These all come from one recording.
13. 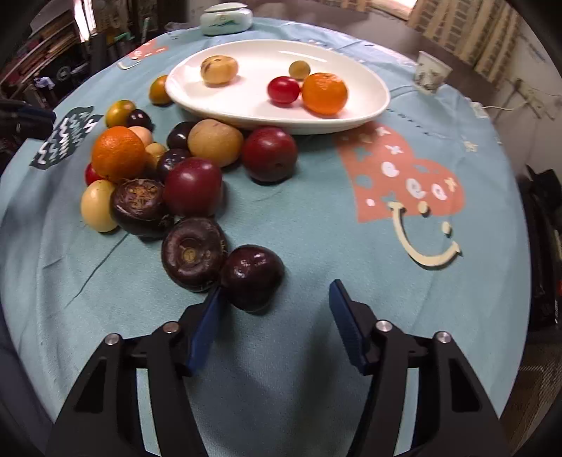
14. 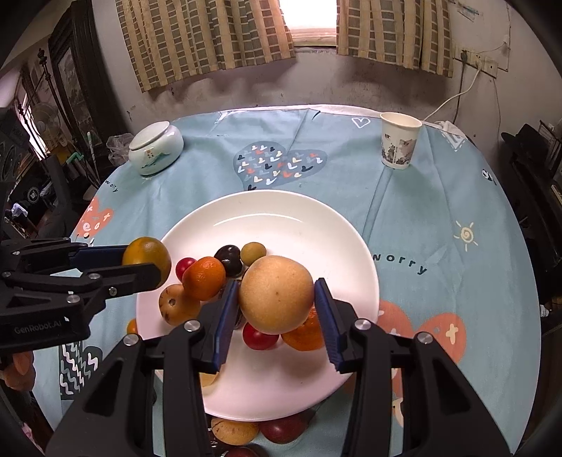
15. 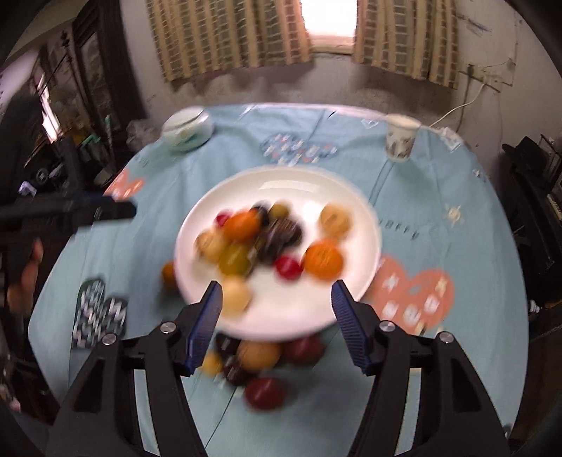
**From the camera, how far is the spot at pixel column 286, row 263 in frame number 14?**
11.6 cm.

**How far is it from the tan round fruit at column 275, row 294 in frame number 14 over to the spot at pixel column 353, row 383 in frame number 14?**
13.8 cm.

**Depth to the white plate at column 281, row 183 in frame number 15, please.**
33.3 cm.

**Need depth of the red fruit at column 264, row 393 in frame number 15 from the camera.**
14.9 cm.

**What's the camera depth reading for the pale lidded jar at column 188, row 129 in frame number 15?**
43.5 cm.

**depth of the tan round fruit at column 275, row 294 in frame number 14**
10.5 cm.

